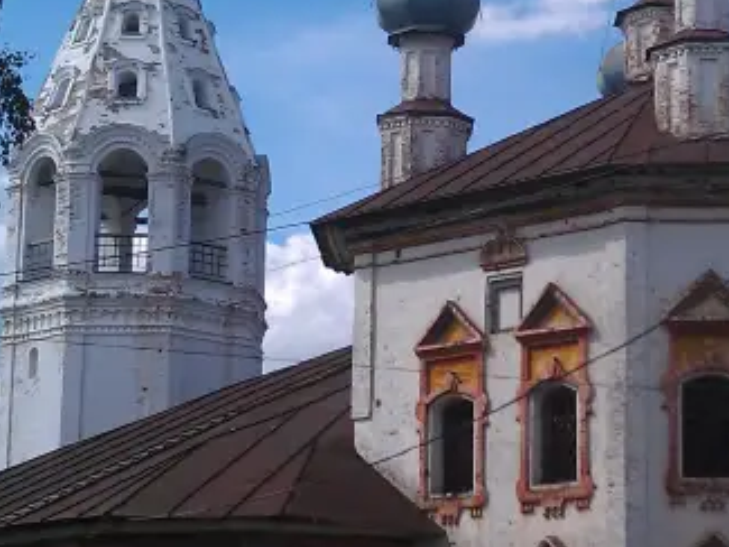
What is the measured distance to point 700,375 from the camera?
2266cm

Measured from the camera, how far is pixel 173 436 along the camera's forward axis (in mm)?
27106

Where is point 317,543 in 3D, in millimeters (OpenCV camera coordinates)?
(-515, 3002, 23127)

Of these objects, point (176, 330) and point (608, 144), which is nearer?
point (608, 144)

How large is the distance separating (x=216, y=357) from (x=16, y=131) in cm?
1916

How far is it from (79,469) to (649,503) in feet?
25.8

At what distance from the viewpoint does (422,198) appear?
24.9m

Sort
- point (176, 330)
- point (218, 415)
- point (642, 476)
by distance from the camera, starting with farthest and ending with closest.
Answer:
1. point (176, 330)
2. point (218, 415)
3. point (642, 476)

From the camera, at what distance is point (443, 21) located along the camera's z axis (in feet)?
96.3

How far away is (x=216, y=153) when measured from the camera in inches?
1436

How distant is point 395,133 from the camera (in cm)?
2911

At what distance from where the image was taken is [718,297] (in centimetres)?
2261

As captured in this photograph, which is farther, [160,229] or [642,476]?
[160,229]

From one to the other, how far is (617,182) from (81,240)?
15.4m

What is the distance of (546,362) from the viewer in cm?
2347

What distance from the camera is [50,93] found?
122 feet

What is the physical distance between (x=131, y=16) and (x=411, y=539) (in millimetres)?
16761

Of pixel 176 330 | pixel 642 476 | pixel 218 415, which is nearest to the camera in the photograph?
pixel 642 476

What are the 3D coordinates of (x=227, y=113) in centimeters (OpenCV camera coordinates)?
(-243, -287, 3729)

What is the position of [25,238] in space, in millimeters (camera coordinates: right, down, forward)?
(-5962, -619, 37312)

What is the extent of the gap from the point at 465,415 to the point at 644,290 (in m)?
3.05

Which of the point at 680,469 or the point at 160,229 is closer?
the point at 680,469

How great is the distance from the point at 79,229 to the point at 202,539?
1432 centimetres
